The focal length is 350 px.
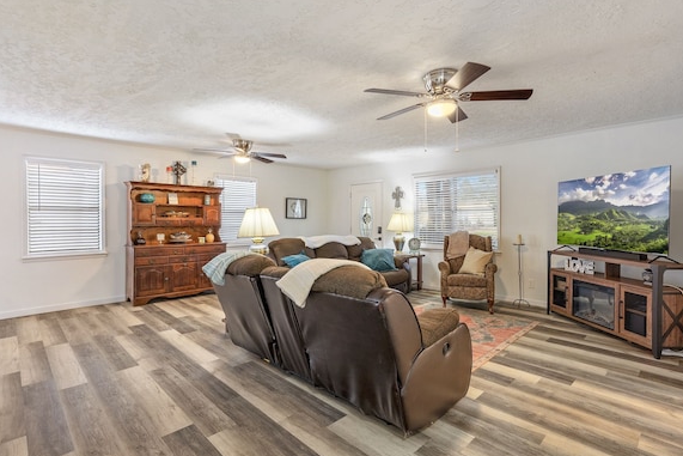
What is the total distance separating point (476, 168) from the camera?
553 centimetres

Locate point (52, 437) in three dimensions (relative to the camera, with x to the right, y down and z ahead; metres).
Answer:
(-1.71, 1.24, 2.16)

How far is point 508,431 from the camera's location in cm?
208

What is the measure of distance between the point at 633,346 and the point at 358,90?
367 centimetres

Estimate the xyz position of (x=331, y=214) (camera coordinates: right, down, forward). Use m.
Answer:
(-0.20, -0.32, 8.15)

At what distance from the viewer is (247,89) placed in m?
3.16

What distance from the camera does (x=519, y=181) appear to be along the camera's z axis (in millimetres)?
5050

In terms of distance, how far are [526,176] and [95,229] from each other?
254 inches

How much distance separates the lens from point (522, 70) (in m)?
2.64

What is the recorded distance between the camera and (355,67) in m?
2.65

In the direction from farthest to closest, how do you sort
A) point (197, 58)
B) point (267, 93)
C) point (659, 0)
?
point (267, 93)
point (197, 58)
point (659, 0)

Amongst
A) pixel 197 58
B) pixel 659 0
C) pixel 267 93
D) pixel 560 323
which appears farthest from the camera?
pixel 560 323

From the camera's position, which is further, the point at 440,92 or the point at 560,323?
the point at 560,323

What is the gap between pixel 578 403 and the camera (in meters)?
2.35

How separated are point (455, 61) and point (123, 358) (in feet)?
12.6

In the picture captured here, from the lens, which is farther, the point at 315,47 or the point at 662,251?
the point at 662,251

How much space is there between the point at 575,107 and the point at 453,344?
2938 millimetres

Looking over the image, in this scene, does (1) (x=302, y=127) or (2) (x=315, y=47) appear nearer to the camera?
(2) (x=315, y=47)

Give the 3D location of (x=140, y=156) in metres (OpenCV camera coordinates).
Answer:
(-3.17, -1.14, 5.62)

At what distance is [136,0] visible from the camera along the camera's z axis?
1.91 metres

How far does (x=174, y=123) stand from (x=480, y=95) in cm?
356

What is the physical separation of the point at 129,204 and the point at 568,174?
6.34 m

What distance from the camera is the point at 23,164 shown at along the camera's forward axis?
187 inches
